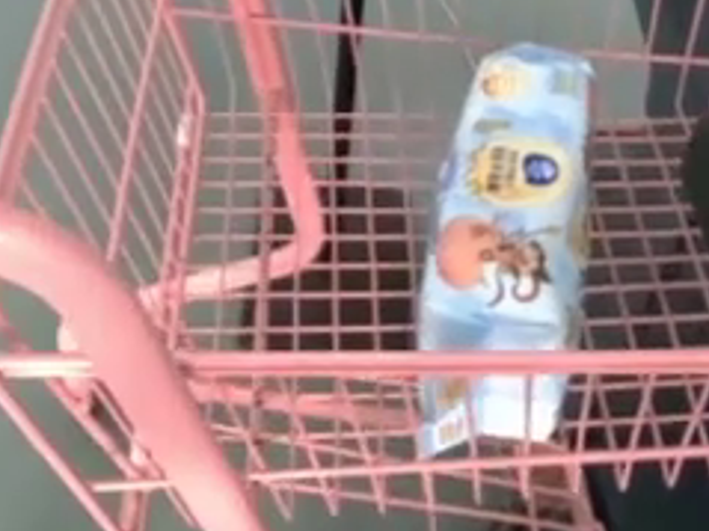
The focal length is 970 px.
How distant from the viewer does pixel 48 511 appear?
3.672 feet

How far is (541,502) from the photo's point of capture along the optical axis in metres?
1.01

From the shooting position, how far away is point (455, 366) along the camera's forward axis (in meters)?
0.39

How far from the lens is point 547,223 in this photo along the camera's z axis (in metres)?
0.48

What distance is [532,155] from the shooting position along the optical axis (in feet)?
1.67

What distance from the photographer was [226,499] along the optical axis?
1.398ft

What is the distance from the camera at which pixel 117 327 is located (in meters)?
0.32
